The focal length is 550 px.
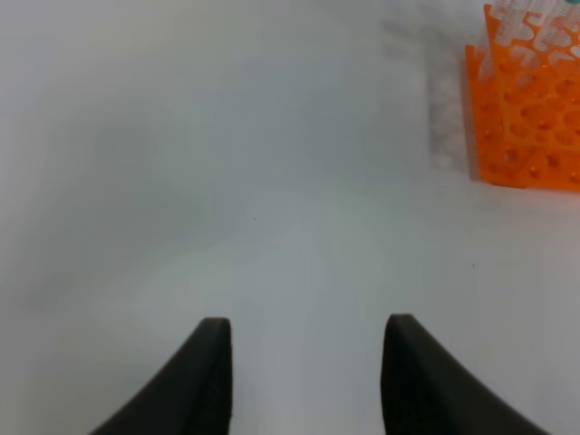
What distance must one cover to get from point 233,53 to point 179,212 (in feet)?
0.612

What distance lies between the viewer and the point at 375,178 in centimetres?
47.1

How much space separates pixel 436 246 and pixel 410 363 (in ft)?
1.158

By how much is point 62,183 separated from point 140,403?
0.378m

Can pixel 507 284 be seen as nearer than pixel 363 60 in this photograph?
Yes

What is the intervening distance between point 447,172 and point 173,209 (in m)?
0.238

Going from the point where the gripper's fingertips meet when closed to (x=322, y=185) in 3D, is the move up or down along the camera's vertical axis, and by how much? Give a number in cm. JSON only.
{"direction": "up", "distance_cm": 5.9}

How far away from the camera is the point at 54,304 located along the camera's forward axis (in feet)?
1.228

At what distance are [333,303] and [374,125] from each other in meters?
0.184

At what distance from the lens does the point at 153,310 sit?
381 millimetres

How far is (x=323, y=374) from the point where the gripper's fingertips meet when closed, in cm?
26.1

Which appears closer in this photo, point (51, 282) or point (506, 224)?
point (51, 282)

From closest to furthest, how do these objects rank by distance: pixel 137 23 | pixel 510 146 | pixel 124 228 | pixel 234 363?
pixel 234 363, pixel 124 228, pixel 510 146, pixel 137 23

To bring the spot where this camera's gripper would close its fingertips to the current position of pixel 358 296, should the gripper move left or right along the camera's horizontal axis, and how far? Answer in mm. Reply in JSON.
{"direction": "right", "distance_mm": 44}

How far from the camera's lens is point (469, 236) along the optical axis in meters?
0.451

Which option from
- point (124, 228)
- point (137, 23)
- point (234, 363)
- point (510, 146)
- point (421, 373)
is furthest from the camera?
point (137, 23)

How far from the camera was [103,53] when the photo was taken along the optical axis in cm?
50.5

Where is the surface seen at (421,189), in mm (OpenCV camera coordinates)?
(108, -26, 471)

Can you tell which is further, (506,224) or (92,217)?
(506,224)

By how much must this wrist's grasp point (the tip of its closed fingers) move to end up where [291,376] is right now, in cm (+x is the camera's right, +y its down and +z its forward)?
(-0.6, 7.5, 24.6)

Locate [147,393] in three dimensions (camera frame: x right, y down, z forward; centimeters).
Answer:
(-2.4, 2.8, 8.9)

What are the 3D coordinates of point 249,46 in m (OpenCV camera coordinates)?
(-0.044, -0.168, 0.537)

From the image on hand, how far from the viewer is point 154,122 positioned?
0.470 meters

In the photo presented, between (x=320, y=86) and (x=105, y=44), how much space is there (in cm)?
20.2

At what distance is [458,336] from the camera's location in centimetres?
40.2

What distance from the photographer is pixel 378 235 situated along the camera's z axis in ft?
1.444

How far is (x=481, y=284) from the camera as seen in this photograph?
42.9 centimetres
